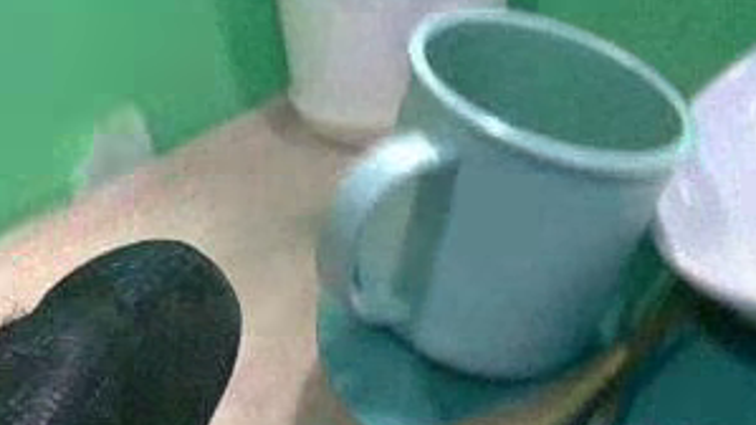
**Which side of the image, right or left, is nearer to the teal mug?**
right

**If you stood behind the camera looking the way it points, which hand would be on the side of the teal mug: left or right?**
right

